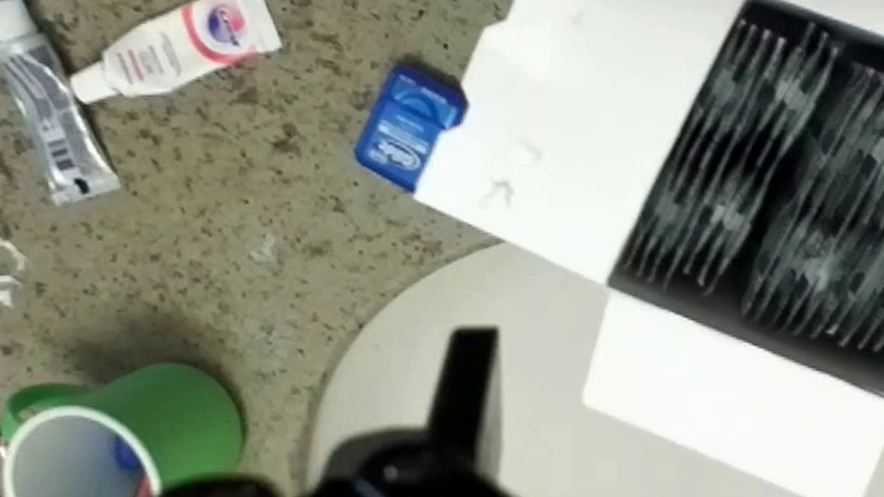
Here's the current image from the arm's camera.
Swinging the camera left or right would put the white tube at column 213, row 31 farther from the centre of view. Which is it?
Right.
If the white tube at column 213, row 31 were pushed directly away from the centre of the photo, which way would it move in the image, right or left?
Left.
